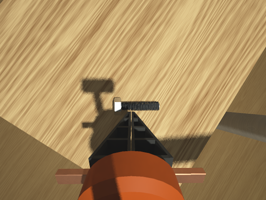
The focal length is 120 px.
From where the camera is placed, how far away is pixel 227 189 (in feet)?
4.172

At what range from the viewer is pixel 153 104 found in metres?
0.243

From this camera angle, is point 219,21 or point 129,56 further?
point 219,21

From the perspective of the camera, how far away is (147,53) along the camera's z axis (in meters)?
0.268

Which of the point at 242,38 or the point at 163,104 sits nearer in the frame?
the point at 163,104

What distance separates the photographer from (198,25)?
28.0 cm

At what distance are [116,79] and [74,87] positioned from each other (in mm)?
90

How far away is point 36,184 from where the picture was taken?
1111 mm

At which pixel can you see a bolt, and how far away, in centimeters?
[134,106], 24.0 centimeters

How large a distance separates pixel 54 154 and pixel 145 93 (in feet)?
4.167

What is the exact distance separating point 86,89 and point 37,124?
0.121 m

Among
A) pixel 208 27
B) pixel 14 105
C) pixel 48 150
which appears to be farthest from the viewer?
pixel 48 150

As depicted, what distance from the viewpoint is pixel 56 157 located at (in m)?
1.131

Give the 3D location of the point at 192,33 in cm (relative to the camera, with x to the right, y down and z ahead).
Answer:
(13.7, -15.4, 27.8)

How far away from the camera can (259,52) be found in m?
0.293

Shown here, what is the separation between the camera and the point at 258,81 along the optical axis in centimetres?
133.0

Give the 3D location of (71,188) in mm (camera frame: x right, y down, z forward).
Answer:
(-584, 832, 1137)

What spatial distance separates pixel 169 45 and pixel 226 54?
14.0 cm
